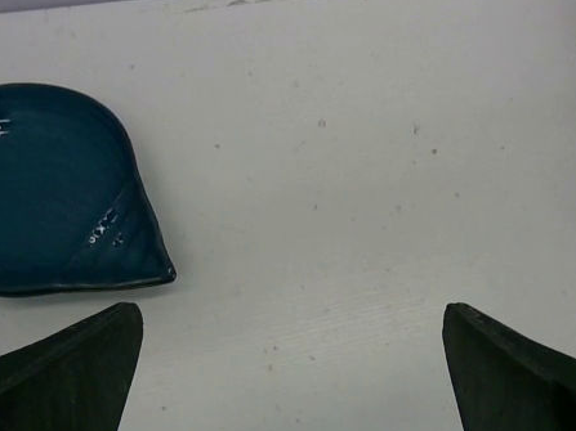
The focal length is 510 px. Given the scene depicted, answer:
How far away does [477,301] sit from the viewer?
1.374ft

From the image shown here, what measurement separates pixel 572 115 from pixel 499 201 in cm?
13.1

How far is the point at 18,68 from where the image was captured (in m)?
0.459

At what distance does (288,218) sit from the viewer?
0.431 meters

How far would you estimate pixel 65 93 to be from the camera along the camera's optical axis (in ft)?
1.348

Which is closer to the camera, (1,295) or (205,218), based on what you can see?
(1,295)

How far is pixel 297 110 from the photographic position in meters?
0.469

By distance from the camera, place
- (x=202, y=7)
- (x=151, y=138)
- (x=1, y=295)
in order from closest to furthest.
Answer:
(x=1, y=295) → (x=151, y=138) → (x=202, y=7)

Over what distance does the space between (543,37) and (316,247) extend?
1.106 feet

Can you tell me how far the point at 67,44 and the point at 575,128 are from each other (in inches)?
19.12

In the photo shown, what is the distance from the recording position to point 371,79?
19.22 inches

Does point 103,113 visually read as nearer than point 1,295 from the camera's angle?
No

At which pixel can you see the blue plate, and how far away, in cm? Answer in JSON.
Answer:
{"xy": [31, 189], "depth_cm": 38.9}

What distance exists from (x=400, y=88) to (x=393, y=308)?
0.700ft

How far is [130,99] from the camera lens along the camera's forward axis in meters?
0.457

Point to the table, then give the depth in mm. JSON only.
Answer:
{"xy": [385, 200], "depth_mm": 445}

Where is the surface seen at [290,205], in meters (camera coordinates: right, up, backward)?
(0.003, 0.008, -0.435)

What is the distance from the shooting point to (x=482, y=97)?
49.3cm

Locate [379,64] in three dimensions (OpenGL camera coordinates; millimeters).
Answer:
(89, 144, -495)
